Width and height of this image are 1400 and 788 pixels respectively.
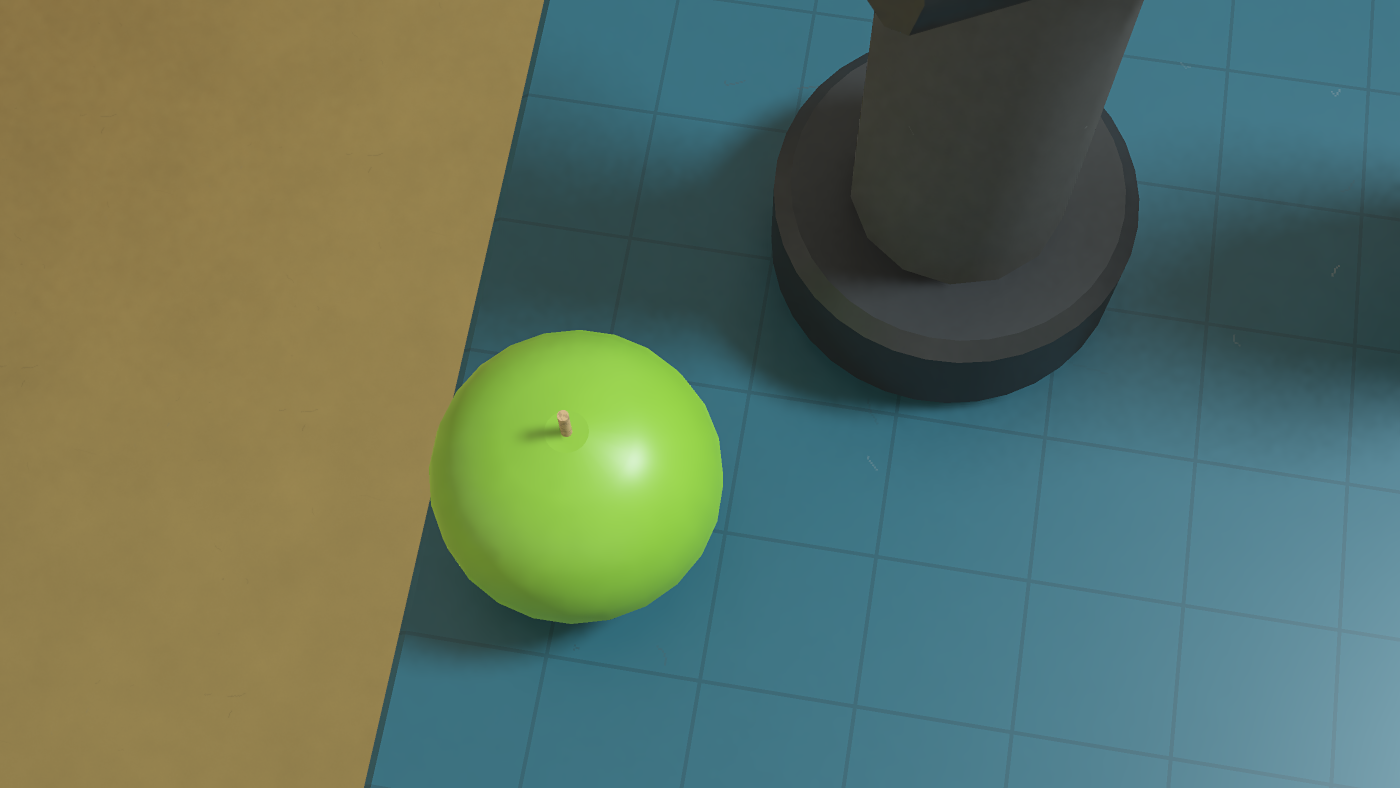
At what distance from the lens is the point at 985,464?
475 millimetres

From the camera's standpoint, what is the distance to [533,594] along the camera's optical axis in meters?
0.422

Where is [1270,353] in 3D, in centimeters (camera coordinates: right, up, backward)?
(14.4, 1.0, -48.5)

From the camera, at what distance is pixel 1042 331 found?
1.481ft

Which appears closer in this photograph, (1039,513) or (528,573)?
(528,573)

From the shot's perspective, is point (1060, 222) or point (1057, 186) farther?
point (1060, 222)

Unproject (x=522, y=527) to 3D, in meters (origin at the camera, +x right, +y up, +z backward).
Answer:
(-0.038, -0.029, -0.413)

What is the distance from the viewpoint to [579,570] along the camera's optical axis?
0.415 m

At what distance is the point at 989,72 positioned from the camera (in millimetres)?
364

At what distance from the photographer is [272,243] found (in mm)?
1312

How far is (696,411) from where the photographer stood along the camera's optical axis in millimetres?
432

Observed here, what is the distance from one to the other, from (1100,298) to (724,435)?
9.8cm

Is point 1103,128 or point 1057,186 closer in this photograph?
point 1057,186

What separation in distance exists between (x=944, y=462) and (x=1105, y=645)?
59mm

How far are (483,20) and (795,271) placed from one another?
3.146 feet

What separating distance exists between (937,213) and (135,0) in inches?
42.92

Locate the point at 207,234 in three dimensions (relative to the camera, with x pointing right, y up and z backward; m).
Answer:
(-0.338, 0.109, -1.315)

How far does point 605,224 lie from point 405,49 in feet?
2.977

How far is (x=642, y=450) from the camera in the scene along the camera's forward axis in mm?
415

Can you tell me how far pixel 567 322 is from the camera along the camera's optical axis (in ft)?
1.608

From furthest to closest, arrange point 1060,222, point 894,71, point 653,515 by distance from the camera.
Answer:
1. point 1060,222
2. point 653,515
3. point 894,71

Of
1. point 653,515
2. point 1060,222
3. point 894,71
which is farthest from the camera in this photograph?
point 1060,222

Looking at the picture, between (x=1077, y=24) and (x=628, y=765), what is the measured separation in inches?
8.01
